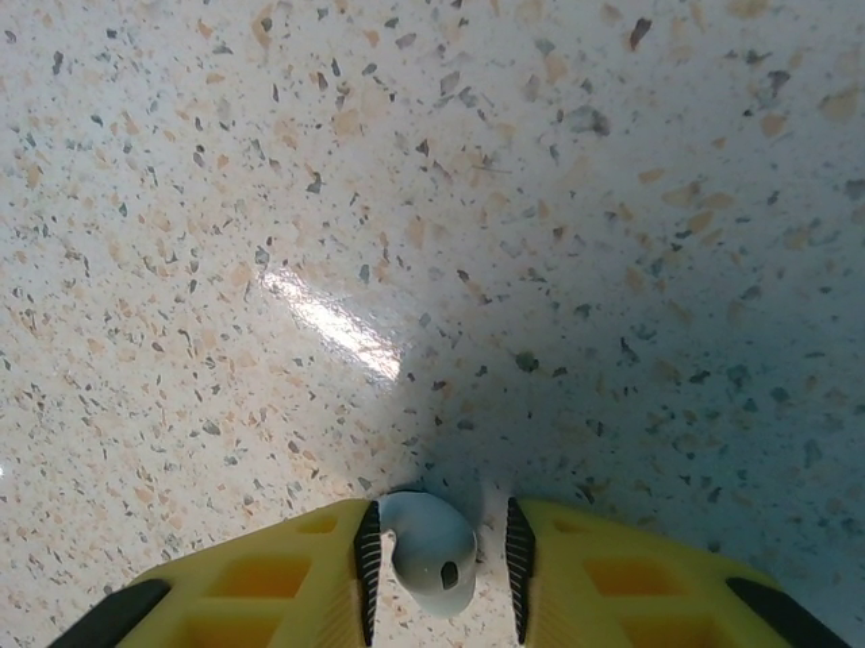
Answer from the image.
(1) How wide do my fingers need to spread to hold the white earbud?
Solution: 1.5cm
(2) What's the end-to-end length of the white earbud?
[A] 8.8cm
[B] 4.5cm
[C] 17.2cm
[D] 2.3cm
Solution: D
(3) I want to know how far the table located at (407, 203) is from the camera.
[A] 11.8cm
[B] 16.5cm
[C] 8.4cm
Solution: C
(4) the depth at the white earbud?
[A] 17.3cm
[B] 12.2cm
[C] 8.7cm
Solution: C
